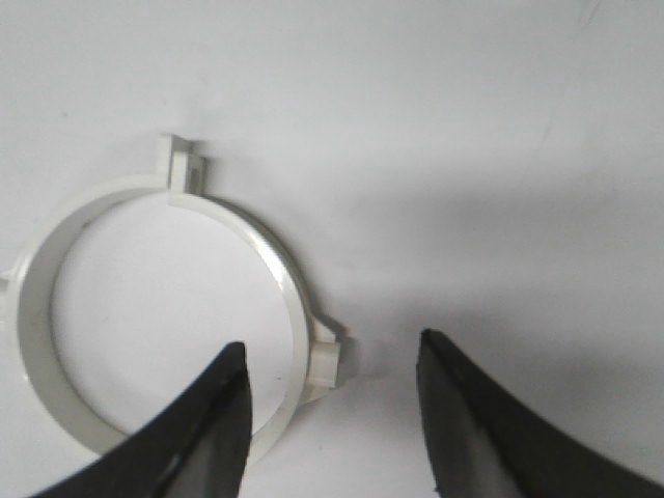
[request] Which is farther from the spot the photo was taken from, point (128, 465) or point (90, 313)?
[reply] point (90, 313)
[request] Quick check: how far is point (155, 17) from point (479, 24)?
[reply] approx. 12.7 cm
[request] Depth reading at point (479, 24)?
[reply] approx. 19.5 cm
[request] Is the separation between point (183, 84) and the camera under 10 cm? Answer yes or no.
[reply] no
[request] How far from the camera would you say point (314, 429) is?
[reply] approx. 20.8 cm
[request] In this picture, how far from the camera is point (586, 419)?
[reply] approx. 19.9 cm
